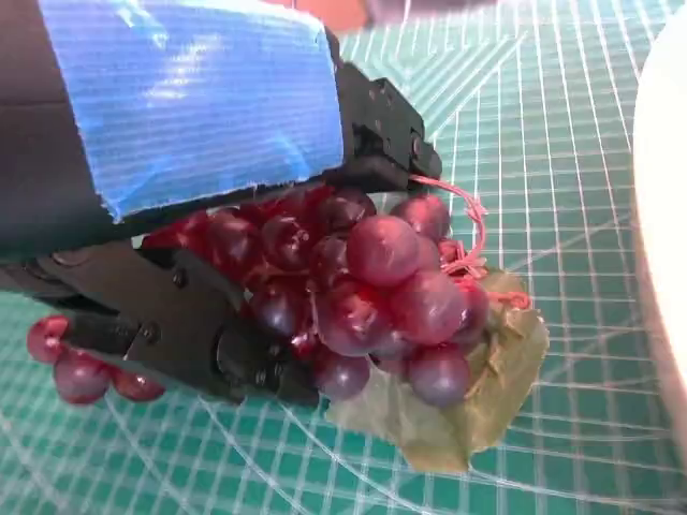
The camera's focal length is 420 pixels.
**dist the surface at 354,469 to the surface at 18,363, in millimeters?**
The surface at 18,363 lies at a distance from the surface at 354,469 of about 175mm.

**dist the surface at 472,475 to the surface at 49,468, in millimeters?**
The surface at 49,468 lies at a distance from the surface at 472,475 of about 156mm.

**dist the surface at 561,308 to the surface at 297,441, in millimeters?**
The surface at 297,441 lies at a distance from the surface at 561,308 of about 99mm.

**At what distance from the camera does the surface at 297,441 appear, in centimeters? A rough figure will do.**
In this image, the depth of the surface at 297,441 is roughly 14cm.

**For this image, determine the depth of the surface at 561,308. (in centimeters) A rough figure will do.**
Relative to the camera, the surface at 561,308 sits at a depth of 14cm.

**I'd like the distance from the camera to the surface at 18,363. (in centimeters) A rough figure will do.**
The estimated depth of the surface at 18,363 from the camera is 20cm.

